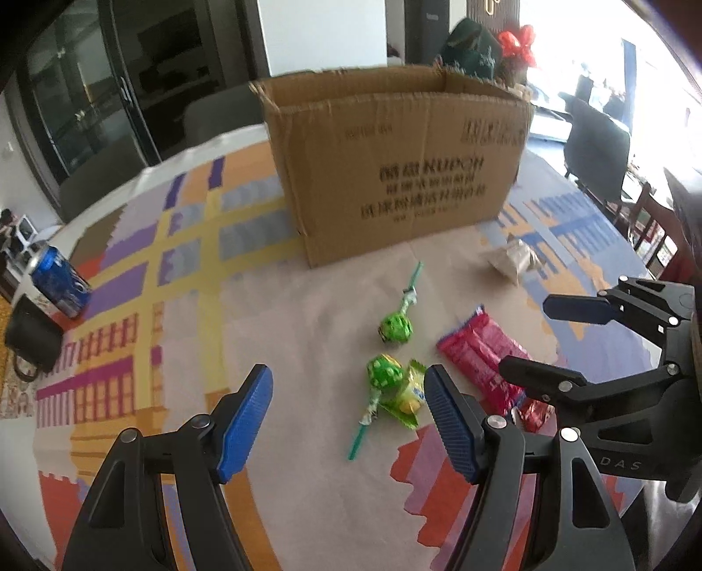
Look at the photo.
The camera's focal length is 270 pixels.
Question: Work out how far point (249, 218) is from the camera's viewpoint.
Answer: Around 0.303 metres.

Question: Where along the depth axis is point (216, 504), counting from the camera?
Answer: About 0.042 metres from the camera.

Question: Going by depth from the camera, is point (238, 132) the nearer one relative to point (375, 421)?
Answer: No

